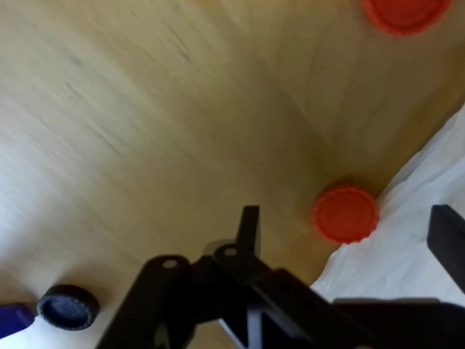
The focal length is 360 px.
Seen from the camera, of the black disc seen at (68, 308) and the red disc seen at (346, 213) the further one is the black disc.
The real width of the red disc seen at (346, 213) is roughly 3.3 cm.
